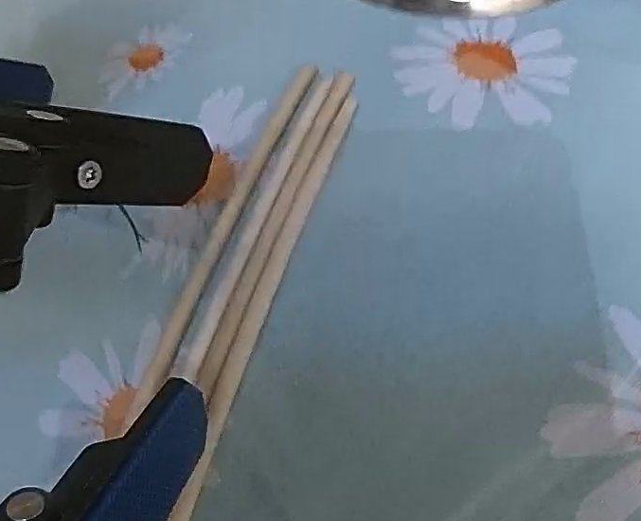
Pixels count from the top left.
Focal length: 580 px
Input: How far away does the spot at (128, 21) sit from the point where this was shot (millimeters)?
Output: 233 millimeters
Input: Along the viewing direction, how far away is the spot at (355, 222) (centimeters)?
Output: 15.6 centimeters
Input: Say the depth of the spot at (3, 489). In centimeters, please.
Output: 13.2 centimeters
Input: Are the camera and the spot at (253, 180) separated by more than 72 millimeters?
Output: Yes
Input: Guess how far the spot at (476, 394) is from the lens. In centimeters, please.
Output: 12.6 centimeters
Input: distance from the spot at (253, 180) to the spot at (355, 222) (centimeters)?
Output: 3.5 centimeters
